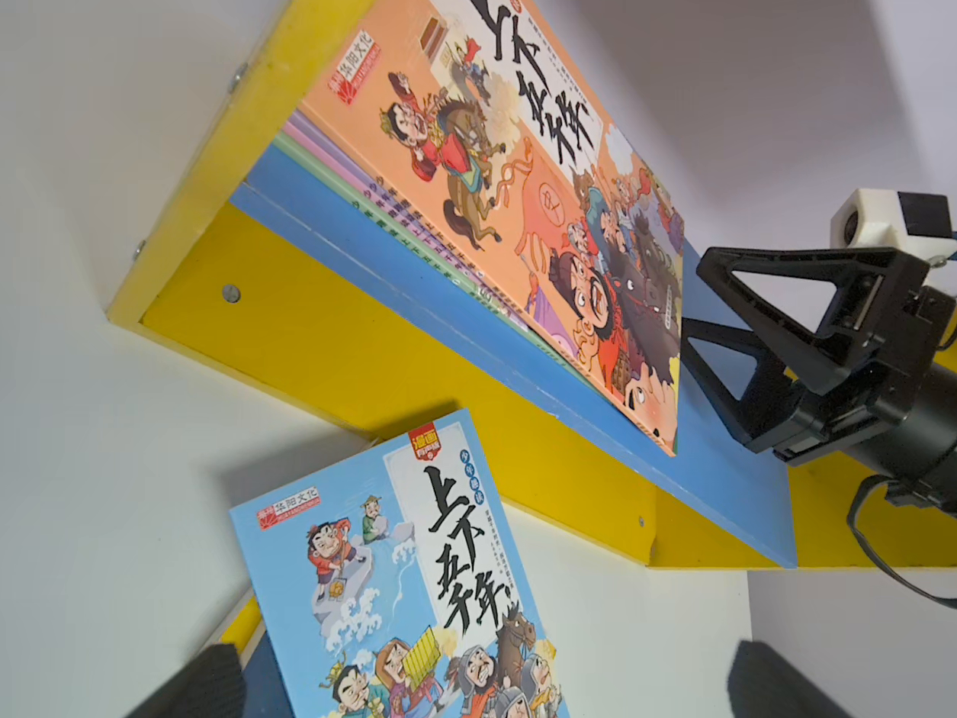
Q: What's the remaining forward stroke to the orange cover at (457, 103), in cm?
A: Depth-wise, along the approach, the orange cover at (457, 103) lies in front of the fingers by 16.3 cm.
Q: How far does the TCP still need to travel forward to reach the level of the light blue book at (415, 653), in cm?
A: Only counting the approach direction, the light blue book at (415, 653) is forward of the fingertip plane by 13.5 cm.
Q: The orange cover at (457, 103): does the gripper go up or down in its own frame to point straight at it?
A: In the gripper's frame, the vertical direction toward the orange cover at (457, 103) is up.
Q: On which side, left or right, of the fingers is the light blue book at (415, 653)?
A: The light blue book at (415, 653) lies to the gripper's left.
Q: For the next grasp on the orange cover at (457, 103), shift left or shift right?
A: Compared with the jaws, the orange cover at (457, 103) is off to the left.
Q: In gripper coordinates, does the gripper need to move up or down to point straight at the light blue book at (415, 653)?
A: In the tool frame, the vertical direction toward the light blue book at (415, 653) is down.
